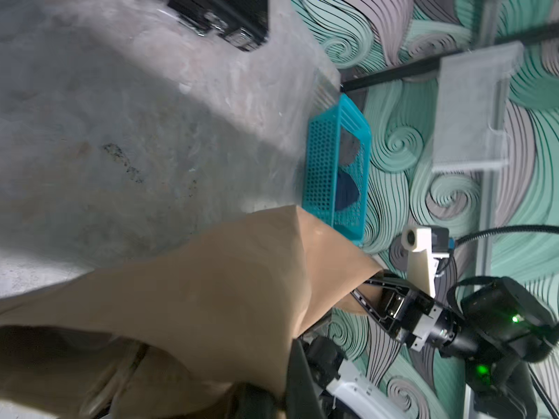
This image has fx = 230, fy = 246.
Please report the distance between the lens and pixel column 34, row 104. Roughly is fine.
approximately 9 inches
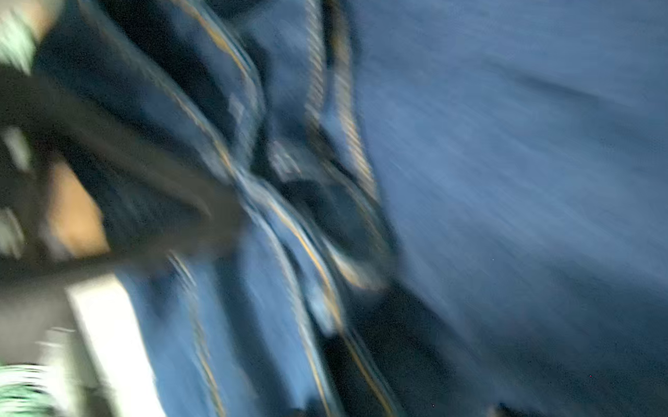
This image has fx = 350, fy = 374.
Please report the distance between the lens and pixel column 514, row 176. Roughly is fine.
approximately 3 inches
